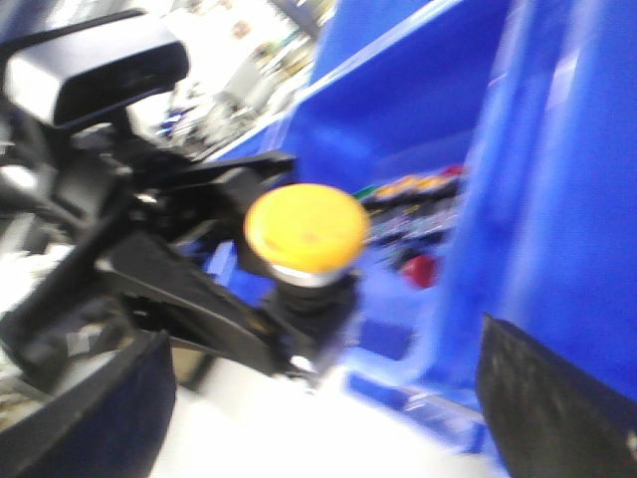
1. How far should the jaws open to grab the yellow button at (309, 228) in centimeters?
It's about 4.0 cm across.
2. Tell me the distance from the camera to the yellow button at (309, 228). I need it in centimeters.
15.9 cm from the camera.
